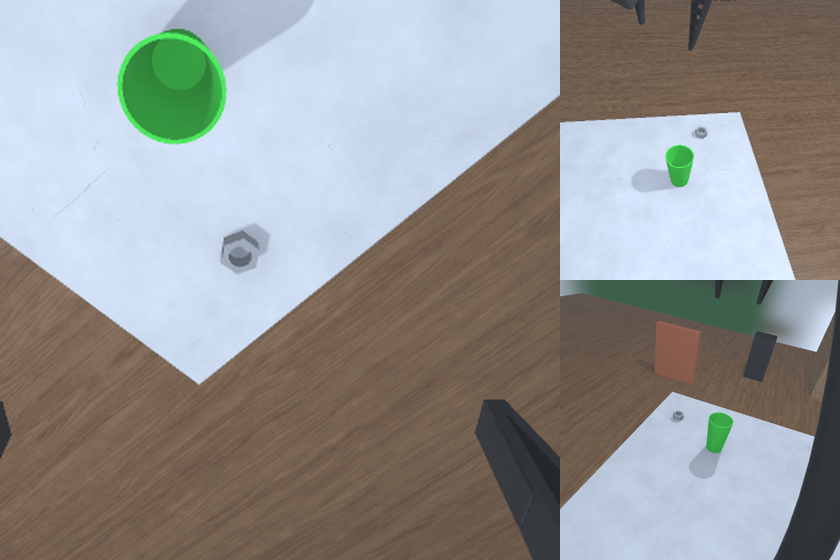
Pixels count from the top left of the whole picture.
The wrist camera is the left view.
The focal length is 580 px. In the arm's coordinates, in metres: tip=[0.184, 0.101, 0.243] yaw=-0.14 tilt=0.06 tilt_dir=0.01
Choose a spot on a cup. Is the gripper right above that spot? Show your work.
Cup: pixel (171, 87)
Spot straight below the gripper: (218, 85)
Offset right in the picture ≈ -0.036 m
Offset up in the picture ≈ -0.018 m
Picture right, in the arm's axes = (cos(yaw), sin(yaw)) = (cos(-0.14), sin(-0.14)) = (0.990, -0.140)
Picture up, in the arm's axes = (-sin(yaw), cos(yaw)) = (0.140, 0.990)
Move = offset right × picture right + offset up × picture up = -0.036 × (0.990, -0.140) + (-0.018) × (0.140, 0.990) = (-0.038, -0.013) m
Goal = tip + move = (0.184, 0.101) + (-0.038, -0.013) = (0.146, 0.088) m
Length of the move = √((-0.038)² + (-0.013)²) = 0.040 m
Lined up (within 0.02 m)? 0.040 ≥ 0.02, so no
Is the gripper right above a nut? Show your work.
Nut: pixel (245, 262)
Spot straight below the gripper: (218, 85)
Offset right in the picture ≈ 0.021 m
Offset up in the picture ≈ -0.174 m
Picture right, in the arm's axes = (cos(yaw), sin(yaw)) = (cos(-0.14), sin(-0.14)) = (0.990, -0.140)
Picture up, in the arm's axes = (-sin(yaw), cos(yaw)) = (0.140, 0.990)
Move = offset right × picture right + offset up × picture up = 0.021 × (0.990, -0.140) + (-0.174) × (0.140, 0.990) = (-0.004, -0.175) m
Goal = tip + move = (0.184, 0.101) + (-0.004, -0.175) = (0.180, -0.074) m
Length of the move = √((-0.004)² + (-0.175)²) = 0.175 m
Lined up (within 0.02 m)? 0.175 ≥ 0.02, so no
